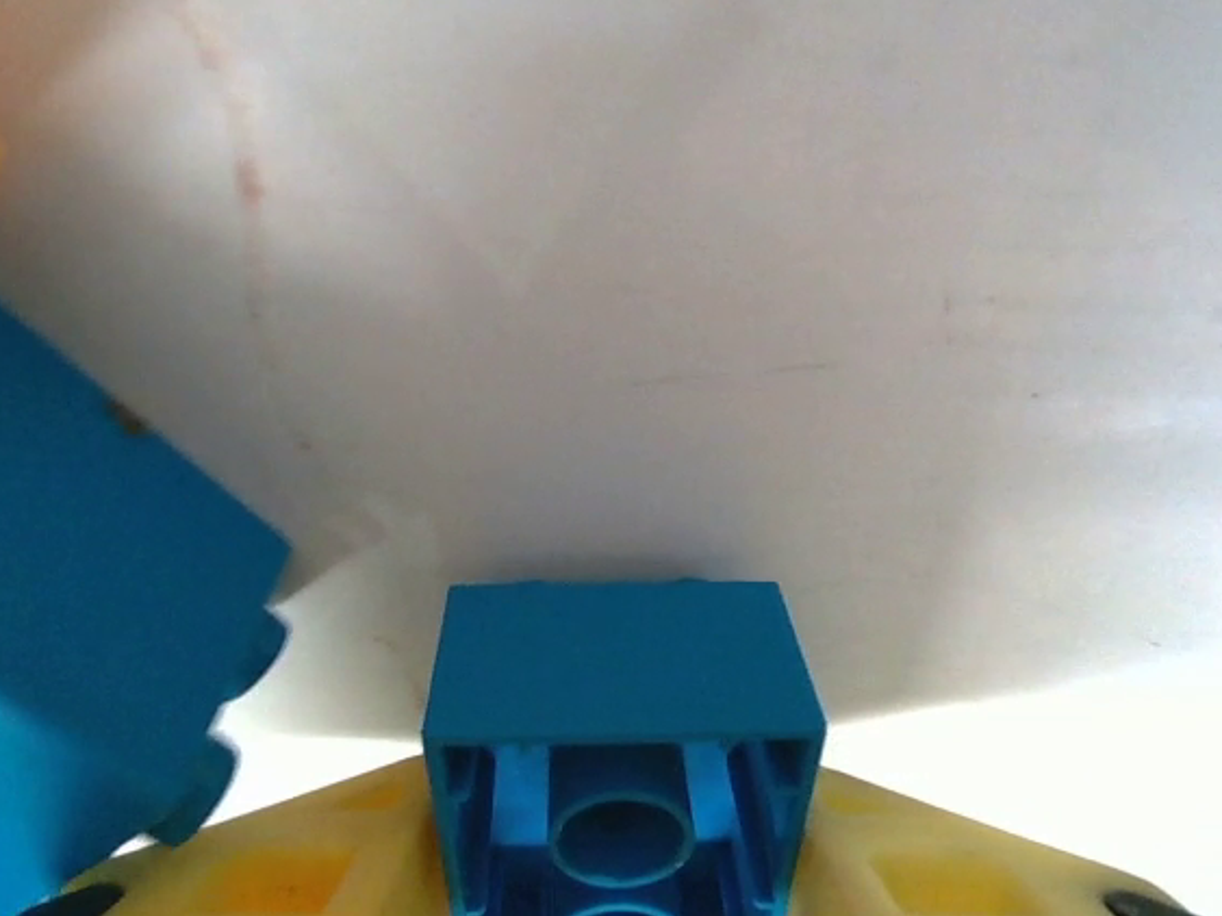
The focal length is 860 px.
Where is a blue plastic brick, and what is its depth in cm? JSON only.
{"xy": [621, 734], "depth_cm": 6.6}
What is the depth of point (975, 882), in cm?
7.1
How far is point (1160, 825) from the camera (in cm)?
11.6
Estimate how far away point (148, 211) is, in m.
0.07
